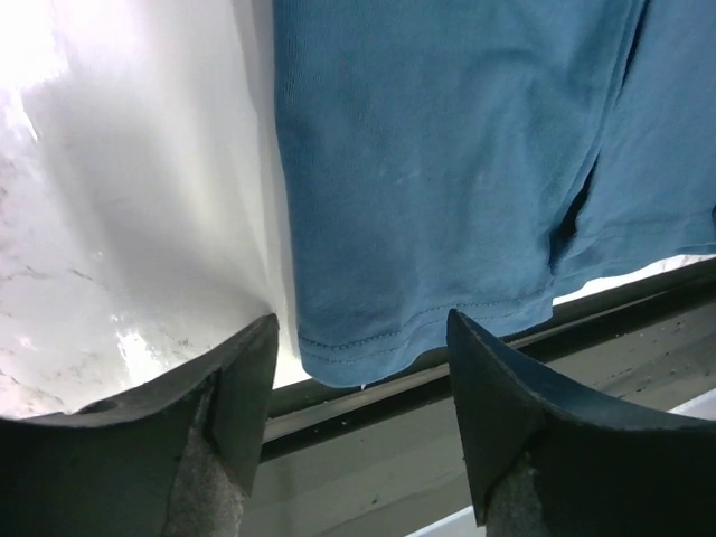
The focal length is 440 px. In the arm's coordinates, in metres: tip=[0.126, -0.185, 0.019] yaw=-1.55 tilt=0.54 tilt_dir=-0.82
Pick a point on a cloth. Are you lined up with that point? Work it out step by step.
Cloth: at (488, 156)
Where the gripper would land: (358, 323)
Gap right in the image ≈ 0.049 m
Gap up in the image ≈ 0.050 m
Image right, in the arm's axes = (cos(yaw), sin(yaw)) = (cos(-1.55), sin(-1.55)) = (0.021, -1.000)
Image up, in the arm's axes = (-sin(yaw), cos(yaw)) = (1.000, 0.021)
Move = gap right · image right + gap up · image up = 0.049 · (0.021, -1.000) + 0.050 · (1.000, 0.021) = (0.051, -0.048) m
Target = tip + move = (0.126, -0.185) + (0.051, -0.048) = (0.177, -0.233) m
Distance to move = √(0.051² + (-0.048)²) = 0.070 m
Lined up (within 0.02 m)? 0.070 ≥ 0.02, so no
